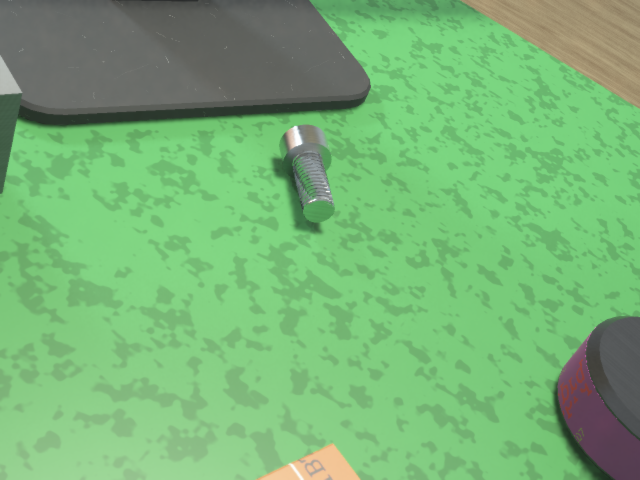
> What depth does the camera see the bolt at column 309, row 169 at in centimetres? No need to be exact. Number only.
49
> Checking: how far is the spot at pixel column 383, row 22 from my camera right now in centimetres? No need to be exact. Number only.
67
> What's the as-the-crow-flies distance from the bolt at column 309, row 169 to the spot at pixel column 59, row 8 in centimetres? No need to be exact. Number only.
16
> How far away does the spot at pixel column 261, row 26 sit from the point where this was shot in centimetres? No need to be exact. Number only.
59
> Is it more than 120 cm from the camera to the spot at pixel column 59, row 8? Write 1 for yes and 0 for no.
0
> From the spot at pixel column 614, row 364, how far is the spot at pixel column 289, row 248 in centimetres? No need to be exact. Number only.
16
